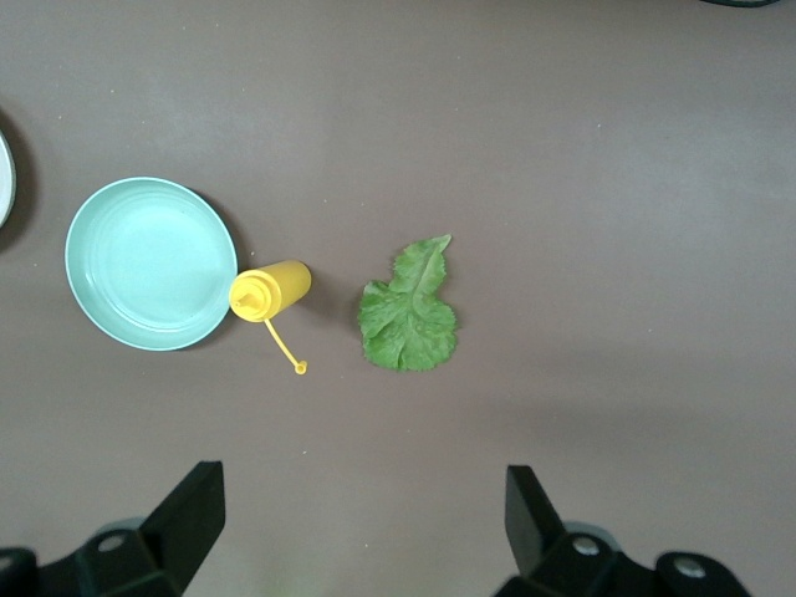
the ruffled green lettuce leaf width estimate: 0.10 metres
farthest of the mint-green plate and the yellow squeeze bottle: the mint-green plate
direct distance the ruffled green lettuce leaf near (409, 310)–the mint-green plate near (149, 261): 0.31 metres
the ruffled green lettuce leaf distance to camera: 0.56 metres
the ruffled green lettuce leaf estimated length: 0.14 metres
